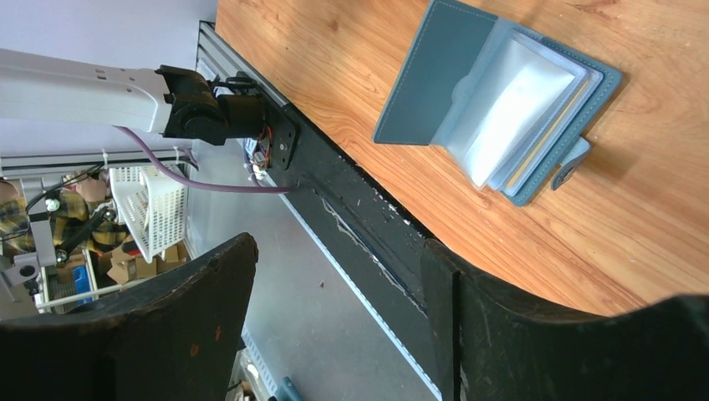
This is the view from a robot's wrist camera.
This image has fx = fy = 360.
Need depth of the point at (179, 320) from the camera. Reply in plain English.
Its depth is about 8.5 centimeters.
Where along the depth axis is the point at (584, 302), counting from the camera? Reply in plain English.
24.1 centimeters or so.
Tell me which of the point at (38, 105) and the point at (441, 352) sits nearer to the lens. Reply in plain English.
That would be the point at (441, 352).
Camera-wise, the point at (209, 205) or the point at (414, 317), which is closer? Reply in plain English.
Pretty sure it's the point at (414, 317).
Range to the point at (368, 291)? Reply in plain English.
Estimated at 41.0 centimeters.
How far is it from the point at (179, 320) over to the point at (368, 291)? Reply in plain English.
Close to 34.0 centimeters.
